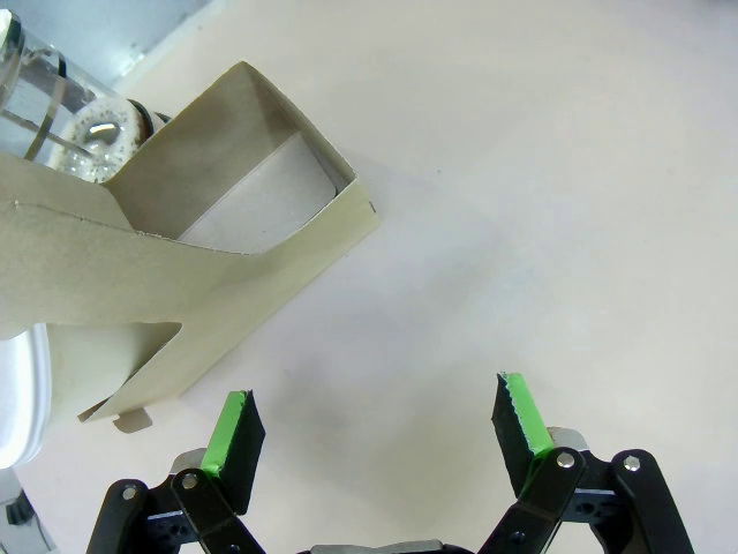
Q1. What's the depth of the surface at 633,517 in this frame?
A1. ~0.071 metres

Q2. Determine whether the surface at 475,350 or the surface at 172,334 is closer to the camera.
A2. the surface at 172,334

Q3. Would the surface at 175,431 be more than 0.6 metres from the camera in this shot?
A3. no

Q4. Which one is closer to the lens, the surface at 582,94 or the surface at 265,278, in this image?
A4. the surface at 265,278

Q5. So how far away from us is the surface at 482,426 in this picture?
A5. ~0.229 metres

Q6. How far do you reckon the surface at 482,426 is from the surface at 475,350?
A6. ~0.046 metres

